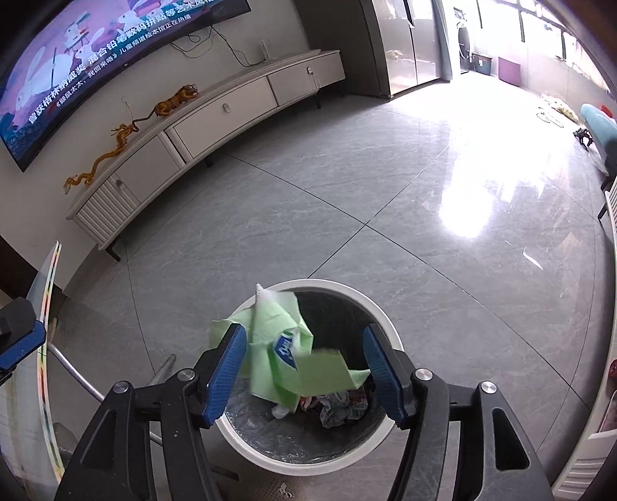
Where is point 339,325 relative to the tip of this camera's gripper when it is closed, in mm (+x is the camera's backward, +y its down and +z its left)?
(-224, 51, -52)

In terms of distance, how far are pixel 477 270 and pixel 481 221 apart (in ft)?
0.65

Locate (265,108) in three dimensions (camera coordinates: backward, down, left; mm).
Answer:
(-1082, -884, 215)

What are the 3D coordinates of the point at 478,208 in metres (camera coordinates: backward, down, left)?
(-0.618, -0.199, -0.580)

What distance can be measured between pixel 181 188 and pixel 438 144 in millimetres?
1333

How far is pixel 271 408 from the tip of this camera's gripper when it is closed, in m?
0.29

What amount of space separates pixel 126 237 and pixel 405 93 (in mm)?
2045

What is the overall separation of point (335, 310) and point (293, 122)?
4.249 feet

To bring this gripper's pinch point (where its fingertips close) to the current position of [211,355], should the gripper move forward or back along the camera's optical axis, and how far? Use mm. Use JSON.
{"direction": "back", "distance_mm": 43}

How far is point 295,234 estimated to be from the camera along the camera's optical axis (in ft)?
2.43

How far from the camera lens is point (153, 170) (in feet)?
2.95

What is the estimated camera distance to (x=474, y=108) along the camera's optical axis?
991 millimetres

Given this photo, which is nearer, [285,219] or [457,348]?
[457,348]

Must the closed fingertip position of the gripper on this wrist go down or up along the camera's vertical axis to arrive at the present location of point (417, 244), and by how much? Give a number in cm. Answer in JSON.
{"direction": "up", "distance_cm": 10.2}

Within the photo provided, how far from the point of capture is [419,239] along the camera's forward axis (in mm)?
618

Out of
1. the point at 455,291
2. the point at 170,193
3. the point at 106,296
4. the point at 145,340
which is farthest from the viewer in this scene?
the point at 170,193

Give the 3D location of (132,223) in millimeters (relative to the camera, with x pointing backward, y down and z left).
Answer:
(-1145, -270, 1039)

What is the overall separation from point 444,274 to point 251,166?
0.95 m

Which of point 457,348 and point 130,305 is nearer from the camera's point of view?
point 457,348

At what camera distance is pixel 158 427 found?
0.48 metres

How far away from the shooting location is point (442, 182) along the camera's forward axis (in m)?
0.71

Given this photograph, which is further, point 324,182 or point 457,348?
point 324,182

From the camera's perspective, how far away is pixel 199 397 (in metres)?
0.07

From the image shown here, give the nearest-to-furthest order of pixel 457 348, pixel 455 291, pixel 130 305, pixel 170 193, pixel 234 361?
pixel 234 361 < pixel 457 348 < pixel 455 291 < pixel 130 305 < pixel 170 193

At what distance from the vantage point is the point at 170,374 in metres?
0.58

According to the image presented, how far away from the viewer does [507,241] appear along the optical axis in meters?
0.53

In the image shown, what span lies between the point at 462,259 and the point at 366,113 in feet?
3.38
